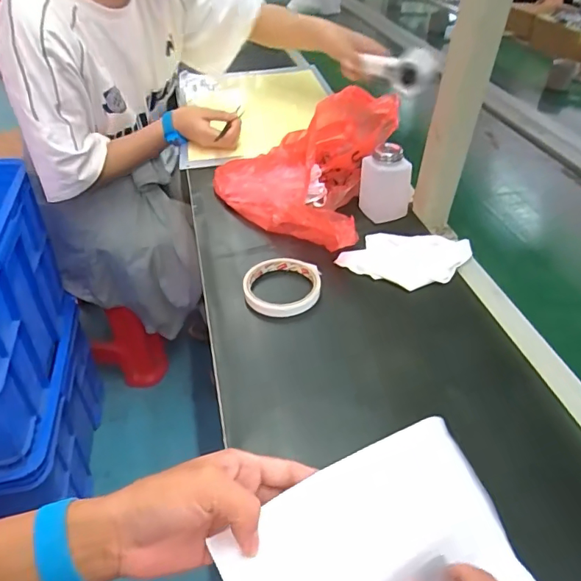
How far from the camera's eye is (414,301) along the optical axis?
1.788 ft

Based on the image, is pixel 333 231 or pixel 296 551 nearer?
pixel 296 551

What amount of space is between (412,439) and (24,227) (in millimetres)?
840

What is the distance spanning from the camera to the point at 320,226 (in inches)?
23.08

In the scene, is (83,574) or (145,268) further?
(145,268)

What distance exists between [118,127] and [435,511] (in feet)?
2.734

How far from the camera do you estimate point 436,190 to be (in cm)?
61.9

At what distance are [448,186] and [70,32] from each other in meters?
0.609

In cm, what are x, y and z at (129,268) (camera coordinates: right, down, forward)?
(-36.0, -4.8, 106.4)

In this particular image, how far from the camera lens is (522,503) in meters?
0.416

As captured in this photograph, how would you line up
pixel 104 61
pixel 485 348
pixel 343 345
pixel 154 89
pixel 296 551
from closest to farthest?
pixel 296 551, pixel 485 348, pixel 343 345, pixel 104 61, pixel 154 89

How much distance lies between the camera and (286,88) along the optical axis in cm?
112.7

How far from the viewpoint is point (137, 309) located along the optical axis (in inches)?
47.40

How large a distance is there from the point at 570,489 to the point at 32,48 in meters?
0.848

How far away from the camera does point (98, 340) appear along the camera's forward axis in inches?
50.65

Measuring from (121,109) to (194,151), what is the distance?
6.04 inches

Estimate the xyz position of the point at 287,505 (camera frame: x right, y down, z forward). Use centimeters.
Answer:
(-0.2, 14.1, 31.3)

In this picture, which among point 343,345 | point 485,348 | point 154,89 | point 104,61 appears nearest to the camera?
point 485,348

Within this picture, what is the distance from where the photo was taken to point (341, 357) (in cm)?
53.5

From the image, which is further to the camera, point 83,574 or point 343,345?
point 343,345

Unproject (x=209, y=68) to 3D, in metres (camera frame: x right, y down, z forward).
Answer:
(-0.182, -0.496, 1.068)

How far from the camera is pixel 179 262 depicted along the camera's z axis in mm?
1037

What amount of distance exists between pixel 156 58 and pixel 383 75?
427 millimetres
